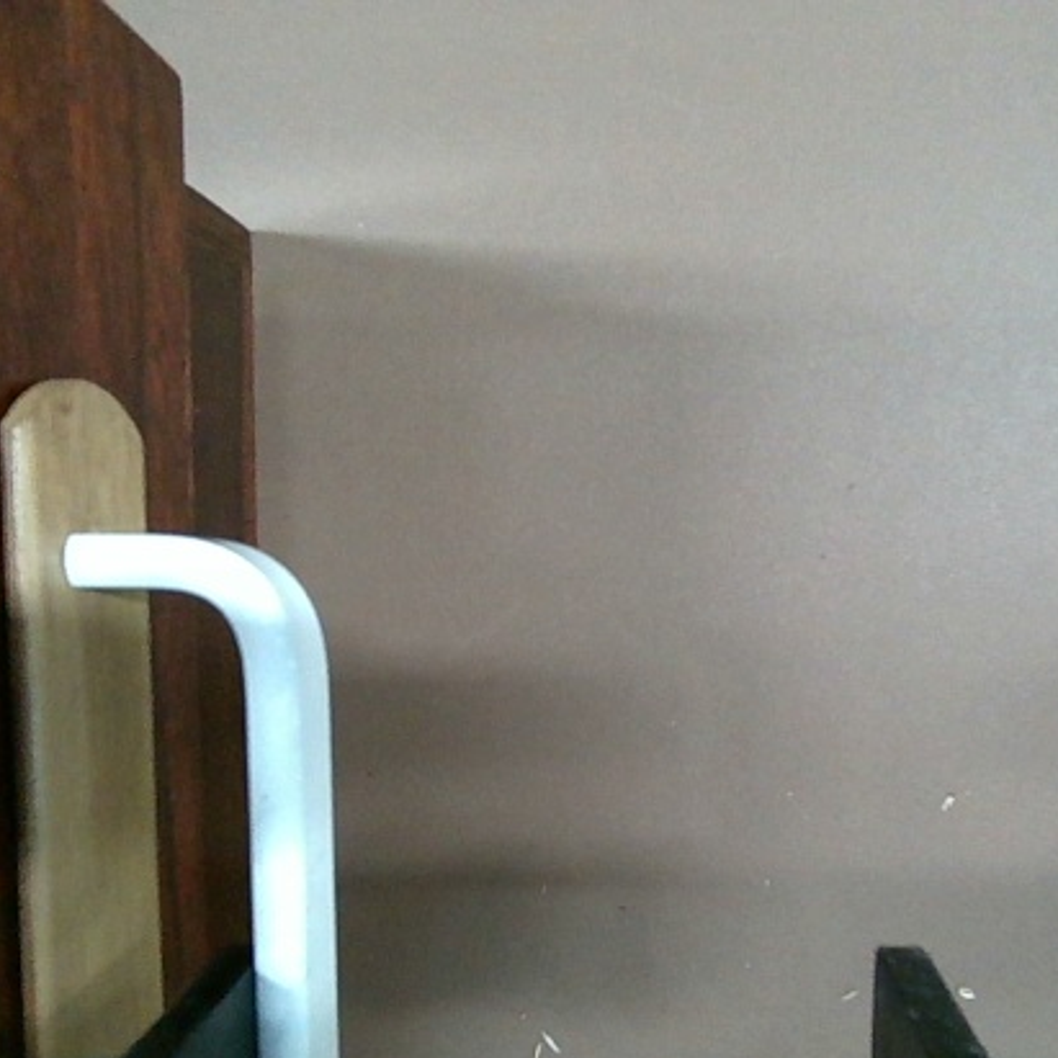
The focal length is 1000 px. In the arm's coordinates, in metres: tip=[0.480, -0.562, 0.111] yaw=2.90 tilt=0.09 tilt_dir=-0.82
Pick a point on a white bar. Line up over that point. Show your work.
White bar: at (292, 876)
Spot straight below the gripper: (642, 829)
Offset right in the picture ≈ -0.035 m
Offset up in the picture ≈ 0.029 m (as if seen from straight overhead; perspective puts the point's pixel below the landing spot)
Picture right, in the arm's axes = (cos(yaw), sin(yaw)) = (cos(2.90), sin(2.90)) = (-0.971, 0.239)
Picture up, in the arm's axes = (-sin(yaw), cos(yaw)) = (-0.239, -0.971)
Move = offset right × picture right + offset up × picture up = -0.035 × (-0.971, 0.239) + 0.029 × (-0.239, -0.971) = (0.027, -0.037) m
New position = tip + move = (0.480, -0.562) + (0.027, -0.037) = (0.507, -0.599) m
Length of the move = √(0.027² + (-0.037)²) = 0.046 m
Already lined up (within 0.02 m)? 0.046 ≥ 0.02, so no
